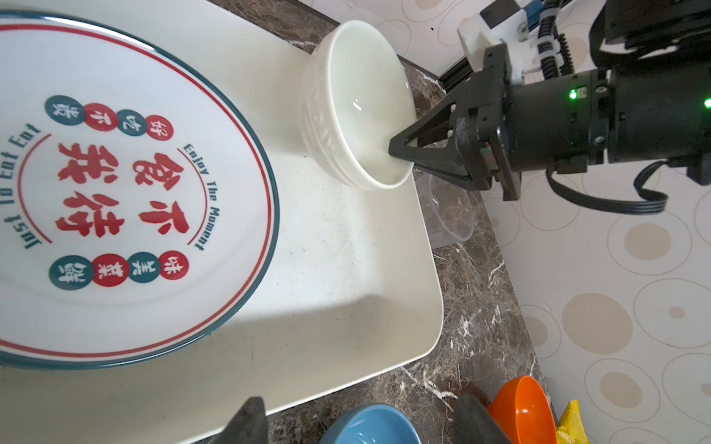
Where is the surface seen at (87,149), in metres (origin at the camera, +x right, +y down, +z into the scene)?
(-0.165, -0.041, 0.198)

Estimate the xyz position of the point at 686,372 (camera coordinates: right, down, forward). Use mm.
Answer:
(524, 224, 484)

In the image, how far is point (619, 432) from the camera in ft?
1.77

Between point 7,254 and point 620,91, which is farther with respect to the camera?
point 620,91

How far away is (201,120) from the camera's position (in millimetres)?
249

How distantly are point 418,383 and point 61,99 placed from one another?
38.0cm

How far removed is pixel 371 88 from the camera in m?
0.28

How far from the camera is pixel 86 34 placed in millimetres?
205

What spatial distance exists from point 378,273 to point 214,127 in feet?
0.68

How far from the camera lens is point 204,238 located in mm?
226

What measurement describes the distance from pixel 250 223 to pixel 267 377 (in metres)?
0.11

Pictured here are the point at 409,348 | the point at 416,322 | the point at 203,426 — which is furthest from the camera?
the point at 416,322

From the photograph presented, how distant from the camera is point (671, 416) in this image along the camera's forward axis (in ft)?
1.63

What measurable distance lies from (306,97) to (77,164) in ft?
0.47

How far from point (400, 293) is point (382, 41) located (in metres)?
0.22

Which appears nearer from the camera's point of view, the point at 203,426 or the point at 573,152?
the point at 203,426

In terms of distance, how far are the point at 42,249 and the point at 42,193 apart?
3.0cm

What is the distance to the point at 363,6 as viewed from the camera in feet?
1.70

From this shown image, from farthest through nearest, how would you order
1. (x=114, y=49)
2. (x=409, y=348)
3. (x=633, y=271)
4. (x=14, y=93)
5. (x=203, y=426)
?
(x=633, y=271) > (x=409, y=348) > (x=114, y=49) > (x=14, y=93) > (x=203, y=426)

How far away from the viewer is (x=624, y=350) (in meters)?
0.54

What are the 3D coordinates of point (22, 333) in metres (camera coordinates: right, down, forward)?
(-0.154, 0.048, 0.146)

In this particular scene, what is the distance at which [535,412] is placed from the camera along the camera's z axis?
1.359 feet

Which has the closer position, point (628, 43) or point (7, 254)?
point (7, 254)
